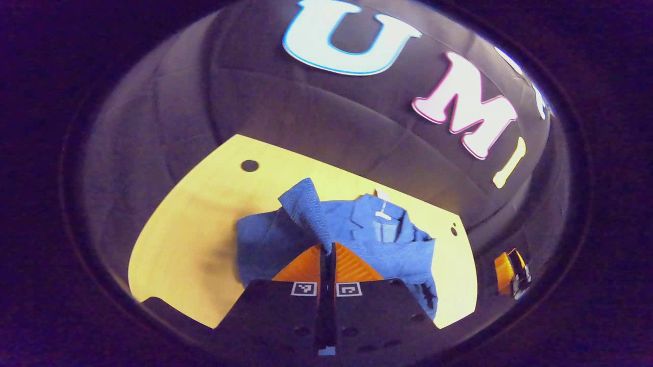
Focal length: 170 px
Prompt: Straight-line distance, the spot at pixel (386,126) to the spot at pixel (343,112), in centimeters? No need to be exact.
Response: 14

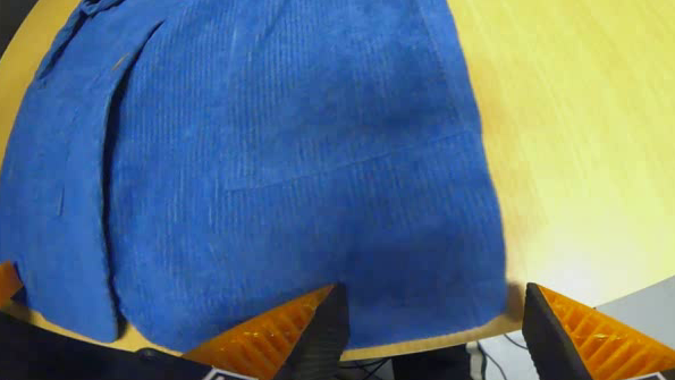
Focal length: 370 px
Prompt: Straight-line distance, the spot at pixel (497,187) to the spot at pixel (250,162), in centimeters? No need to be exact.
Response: 12

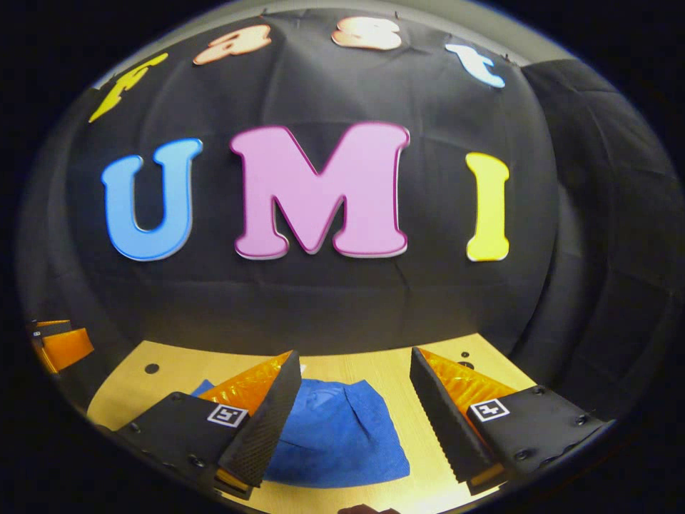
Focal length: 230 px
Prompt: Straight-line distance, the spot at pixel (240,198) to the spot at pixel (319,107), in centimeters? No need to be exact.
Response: 28

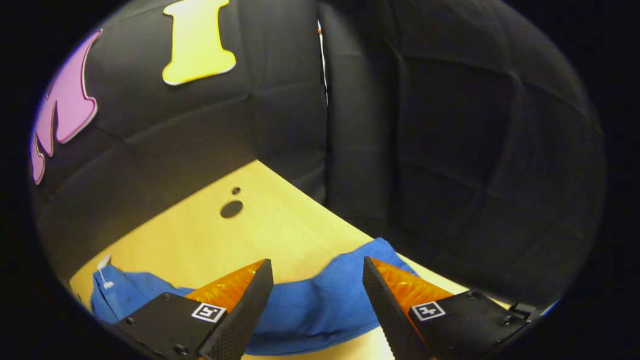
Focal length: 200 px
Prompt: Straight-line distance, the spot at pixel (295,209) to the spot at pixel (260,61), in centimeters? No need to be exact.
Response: 41

